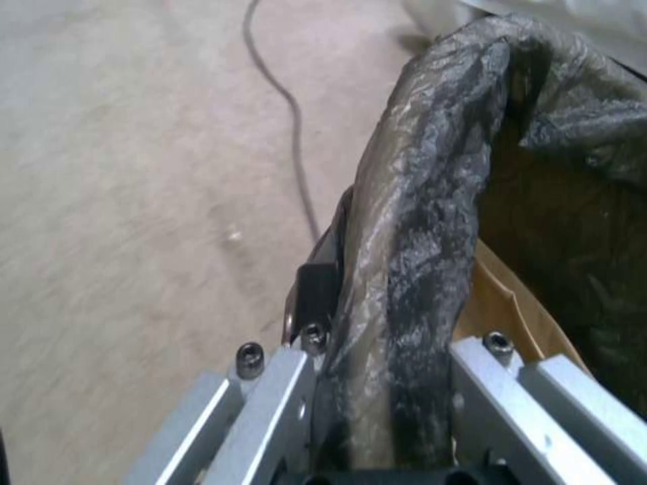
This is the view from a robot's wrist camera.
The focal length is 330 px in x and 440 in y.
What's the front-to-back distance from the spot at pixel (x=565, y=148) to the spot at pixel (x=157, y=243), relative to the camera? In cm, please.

Estimated 31.3 cm.

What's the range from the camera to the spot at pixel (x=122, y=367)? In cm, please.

About 37.7 cm.

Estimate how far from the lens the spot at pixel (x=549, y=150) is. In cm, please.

Looks like 14.3 cm.

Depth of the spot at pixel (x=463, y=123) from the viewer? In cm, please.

Somewhere near 11.9 cm.

